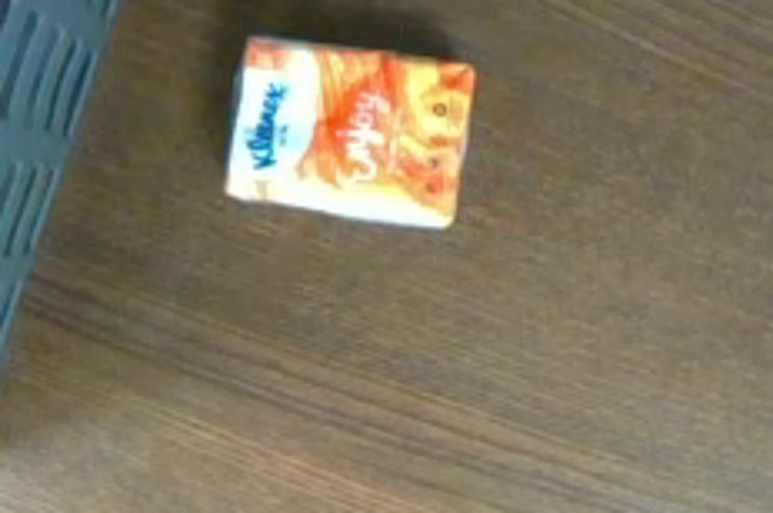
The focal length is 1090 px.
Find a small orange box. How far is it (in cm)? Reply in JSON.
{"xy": [351, 114], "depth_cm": 34.7}
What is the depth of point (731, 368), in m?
0.38
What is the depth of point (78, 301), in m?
0.38
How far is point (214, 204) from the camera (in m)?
0.38
